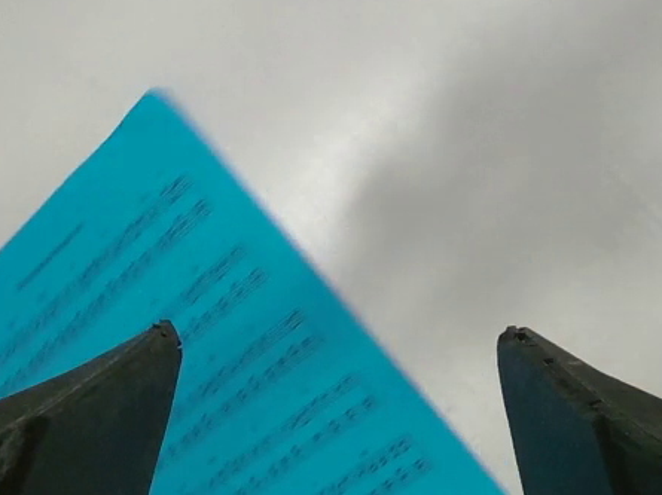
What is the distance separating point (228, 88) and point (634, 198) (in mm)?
187

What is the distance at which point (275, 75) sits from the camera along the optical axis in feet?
0.875

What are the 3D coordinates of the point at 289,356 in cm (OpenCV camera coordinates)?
(-2.0, 5.4, 29.1)

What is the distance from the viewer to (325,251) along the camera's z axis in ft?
0.911

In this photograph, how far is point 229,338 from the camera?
11.63 inches

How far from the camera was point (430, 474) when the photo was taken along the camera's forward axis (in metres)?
0.288

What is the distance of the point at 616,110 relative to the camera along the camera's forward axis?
24.0cm

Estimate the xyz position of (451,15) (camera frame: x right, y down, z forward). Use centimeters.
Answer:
(5.1, -9.8, 24.7)

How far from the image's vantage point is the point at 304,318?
285 mm

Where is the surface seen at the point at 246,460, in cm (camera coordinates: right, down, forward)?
(-4.5, 11.3, 30.7)

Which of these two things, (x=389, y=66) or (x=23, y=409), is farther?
(x=389, y=66)

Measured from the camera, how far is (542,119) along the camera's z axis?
24.7 cm

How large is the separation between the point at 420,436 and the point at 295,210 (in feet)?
0.418

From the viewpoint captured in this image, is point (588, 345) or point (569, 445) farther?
point (588, 345)

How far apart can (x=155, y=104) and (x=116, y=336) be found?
0.121 metres

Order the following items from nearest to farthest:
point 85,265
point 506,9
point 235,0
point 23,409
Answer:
point 23,409 < point 506,9 < point 235,0 < point 85,265

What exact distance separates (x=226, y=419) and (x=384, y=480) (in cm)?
8.8

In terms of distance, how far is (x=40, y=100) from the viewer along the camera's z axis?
0.293 metres

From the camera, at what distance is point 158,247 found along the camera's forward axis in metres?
0.293

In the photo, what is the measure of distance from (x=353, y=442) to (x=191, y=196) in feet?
0.480

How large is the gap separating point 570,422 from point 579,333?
0.585 feet

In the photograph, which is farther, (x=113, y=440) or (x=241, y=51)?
(x=241, y=51)

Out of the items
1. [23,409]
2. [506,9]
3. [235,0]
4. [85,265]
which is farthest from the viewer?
[85,265]
